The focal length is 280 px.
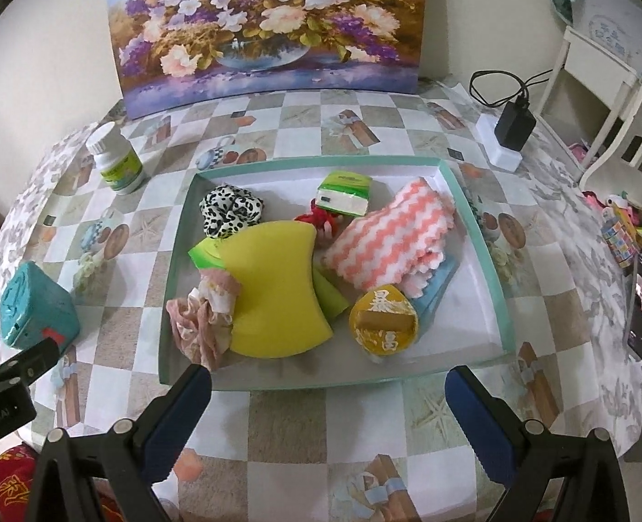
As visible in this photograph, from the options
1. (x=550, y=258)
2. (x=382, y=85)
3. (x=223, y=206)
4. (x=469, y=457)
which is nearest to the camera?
(x=469, y=457)

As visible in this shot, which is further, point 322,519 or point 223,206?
point 223,206

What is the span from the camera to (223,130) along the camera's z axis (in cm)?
38.4

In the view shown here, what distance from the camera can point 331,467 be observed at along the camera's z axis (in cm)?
16.9

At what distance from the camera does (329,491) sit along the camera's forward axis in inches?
6.20

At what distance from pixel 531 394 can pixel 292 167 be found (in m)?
0.347

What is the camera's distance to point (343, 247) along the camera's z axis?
23.0cm

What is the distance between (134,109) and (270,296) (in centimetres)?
55.9

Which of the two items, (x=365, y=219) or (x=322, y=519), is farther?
(x=365, y=219)

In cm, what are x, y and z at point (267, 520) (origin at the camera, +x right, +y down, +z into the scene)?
(-4.2, 19.4, 14.2)

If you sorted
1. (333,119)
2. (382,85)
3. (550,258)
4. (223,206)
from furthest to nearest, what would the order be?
(382,85)
(333,119)
(550,258)
(223,206)

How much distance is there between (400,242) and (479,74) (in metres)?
0.328

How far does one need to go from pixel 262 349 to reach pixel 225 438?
8.4cm

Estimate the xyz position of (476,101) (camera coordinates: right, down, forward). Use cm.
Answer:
(30.7, -32.9, 43.8)

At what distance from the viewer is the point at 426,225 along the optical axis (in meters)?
0.219

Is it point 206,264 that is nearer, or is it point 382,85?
point 206,264

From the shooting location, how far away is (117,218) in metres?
0.307

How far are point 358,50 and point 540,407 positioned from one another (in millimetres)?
569

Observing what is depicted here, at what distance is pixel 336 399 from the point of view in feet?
0.654

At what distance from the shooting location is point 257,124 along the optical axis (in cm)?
38.3

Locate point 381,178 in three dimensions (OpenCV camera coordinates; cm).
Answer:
(7.1, -9.8, 31.6)

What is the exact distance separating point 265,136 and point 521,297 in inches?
14.91

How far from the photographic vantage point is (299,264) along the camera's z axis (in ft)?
0.648
